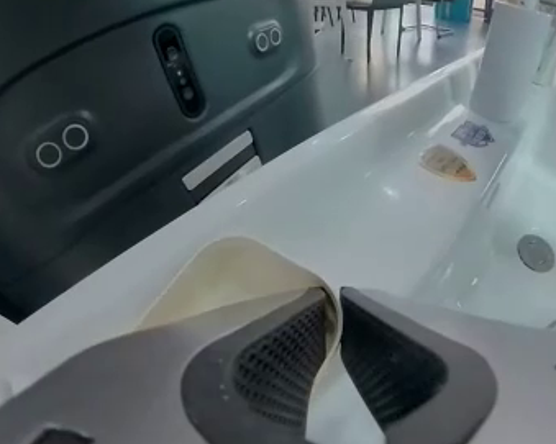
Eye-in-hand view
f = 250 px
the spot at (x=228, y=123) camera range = 25.9 cm.
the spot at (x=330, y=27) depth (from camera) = 216.5 cm.
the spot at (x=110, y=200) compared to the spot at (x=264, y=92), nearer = The spot at (x=110, y=200).
